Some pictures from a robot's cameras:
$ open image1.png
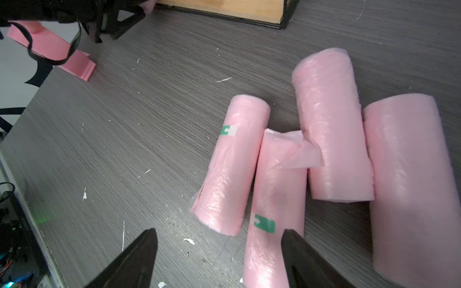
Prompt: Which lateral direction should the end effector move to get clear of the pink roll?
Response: Left.

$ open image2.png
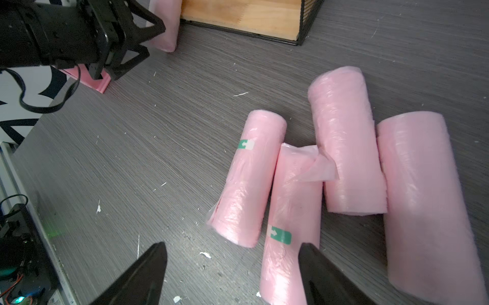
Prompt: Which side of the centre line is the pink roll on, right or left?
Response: Right.

